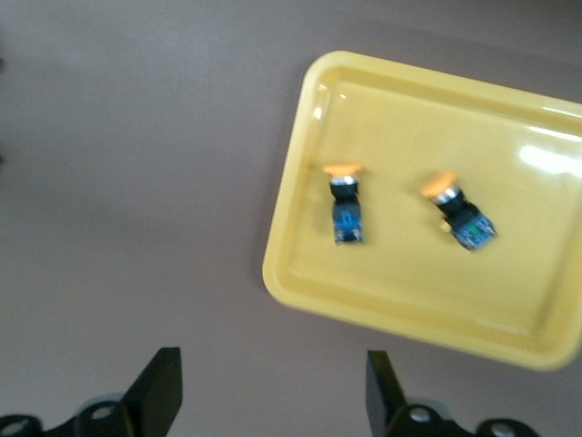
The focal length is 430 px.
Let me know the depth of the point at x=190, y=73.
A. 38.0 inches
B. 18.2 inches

B

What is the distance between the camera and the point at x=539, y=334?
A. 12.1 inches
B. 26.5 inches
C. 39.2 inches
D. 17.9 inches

D

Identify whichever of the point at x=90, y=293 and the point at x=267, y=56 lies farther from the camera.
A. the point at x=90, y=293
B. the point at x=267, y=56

A

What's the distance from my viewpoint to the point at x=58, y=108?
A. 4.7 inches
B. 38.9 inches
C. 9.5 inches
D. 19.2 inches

D

